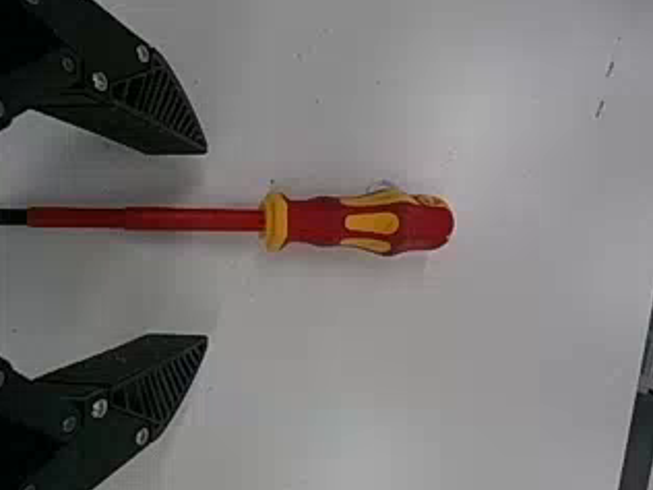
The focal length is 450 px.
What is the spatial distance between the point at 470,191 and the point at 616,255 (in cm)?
17.9

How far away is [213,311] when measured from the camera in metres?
0.207

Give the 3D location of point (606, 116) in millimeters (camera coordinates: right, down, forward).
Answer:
(226, -103, 345)

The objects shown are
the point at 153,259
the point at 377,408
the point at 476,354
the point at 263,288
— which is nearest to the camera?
the point at 153,259

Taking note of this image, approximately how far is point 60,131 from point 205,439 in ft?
0.470

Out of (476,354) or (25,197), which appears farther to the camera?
(476,354)

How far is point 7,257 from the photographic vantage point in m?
0.170

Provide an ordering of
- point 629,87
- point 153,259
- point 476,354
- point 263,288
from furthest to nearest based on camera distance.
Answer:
point 629,87 > point 476,354 > point 263,288 > point 153,259

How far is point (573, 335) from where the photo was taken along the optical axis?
33.6 centimetres

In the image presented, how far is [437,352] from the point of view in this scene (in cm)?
27.2

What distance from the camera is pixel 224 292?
20.9 centimetres

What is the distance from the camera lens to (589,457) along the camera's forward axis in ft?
1.160

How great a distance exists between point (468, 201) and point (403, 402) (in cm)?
12.9

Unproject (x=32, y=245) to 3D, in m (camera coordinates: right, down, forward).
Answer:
(-0.109, 0.000, 0.173)

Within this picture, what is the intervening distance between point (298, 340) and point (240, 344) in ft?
0.097

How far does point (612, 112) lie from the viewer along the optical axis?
1.144ft

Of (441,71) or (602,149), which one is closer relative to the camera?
(441,71)

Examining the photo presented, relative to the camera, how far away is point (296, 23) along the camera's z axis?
21.9 centimetres

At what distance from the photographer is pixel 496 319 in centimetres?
29.6

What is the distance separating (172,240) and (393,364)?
140mm

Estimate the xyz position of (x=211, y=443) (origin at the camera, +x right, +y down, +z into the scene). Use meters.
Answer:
(-0.052, 0.091, 0.210)

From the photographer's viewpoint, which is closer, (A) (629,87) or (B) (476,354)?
(B) (476,354)

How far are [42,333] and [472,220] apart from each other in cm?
23.1
